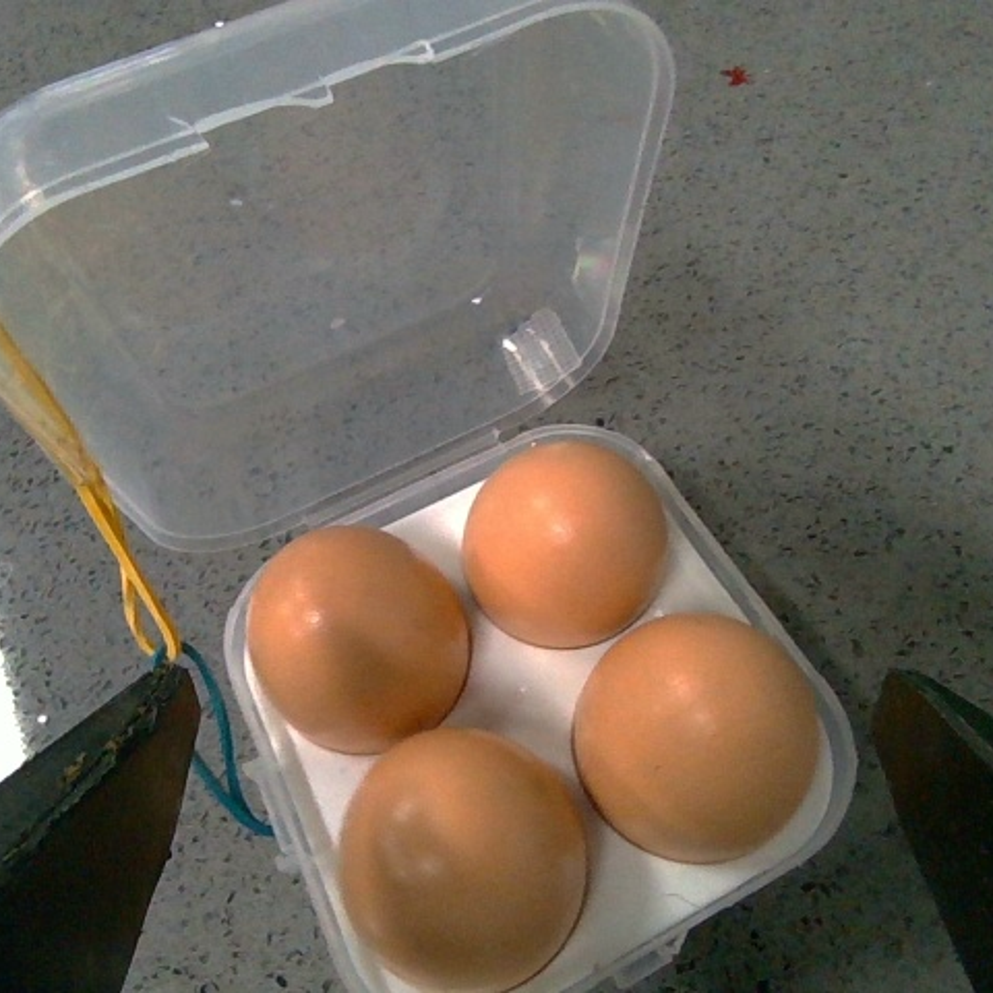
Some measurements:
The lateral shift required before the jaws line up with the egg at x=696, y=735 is 3.0 centimeters to the right.
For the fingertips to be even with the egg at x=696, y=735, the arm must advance 1.8 centimeters.
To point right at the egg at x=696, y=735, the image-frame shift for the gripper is down.
